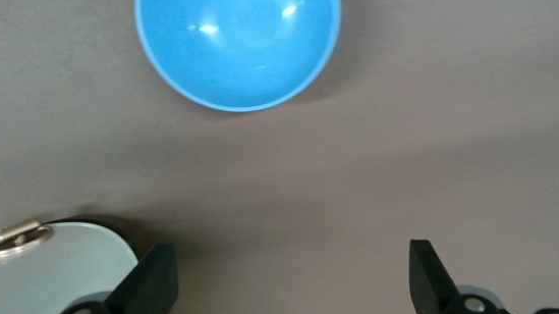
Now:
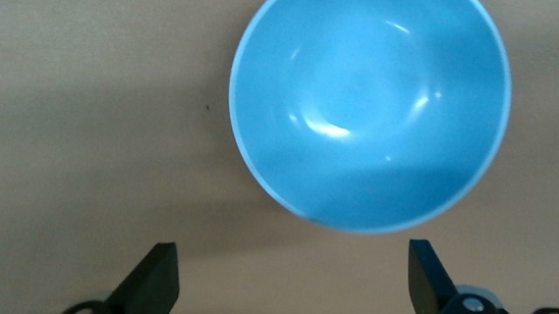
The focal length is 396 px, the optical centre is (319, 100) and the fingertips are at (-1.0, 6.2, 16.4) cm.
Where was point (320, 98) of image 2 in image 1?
[218, 21]
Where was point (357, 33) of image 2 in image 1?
out of view
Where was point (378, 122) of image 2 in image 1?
[262, 35]
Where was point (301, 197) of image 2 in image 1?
[215, 96]
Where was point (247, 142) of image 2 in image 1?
[160, 56]
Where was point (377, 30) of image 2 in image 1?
out of view
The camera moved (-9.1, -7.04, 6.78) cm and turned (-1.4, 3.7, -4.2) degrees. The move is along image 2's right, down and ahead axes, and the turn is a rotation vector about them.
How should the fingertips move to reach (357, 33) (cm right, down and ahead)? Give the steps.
In image 1: out of view, so can't triangulate
Depth by eye ≈ 22.6 cm
Right of the camera = (x - centre x) * depth / focal length = (357 - 319) * 22.6 / 396 = 2.2 cm
Down from the camera = (y - centre y) * depth / focal length = (33 - 100) * 22.6 / 396 = -3.8 cm
Offset = (right, down, depth) - fingertips = (2.2, -3.8, 22.6) - (-1.0, 6.2, 16.4) = (3.2, -10.0, 6.2) cm
Would the fingertips close on that exact spot? no
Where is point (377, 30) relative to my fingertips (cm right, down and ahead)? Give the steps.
In image 1: out of view, so can't triangulate
Depth by eye ≈ 22.5 cm
Right of the camera = (x - centre x) * depth / focal length = (377 - 319) * 22.5 / 396 = 3.3 cm
Down from the camera = (y - centre y) * depth / focal length = (30 - 100) * 22.5 / 396 = -4.0 cm
Offset = (right, down, depth) - fingertips = (3.3, -4.0, 22.5) - (-1.0, 6.2, 16.4) = (4.3, -10.2, 6.1) cm
Would the fingertips close on that exact spot? no
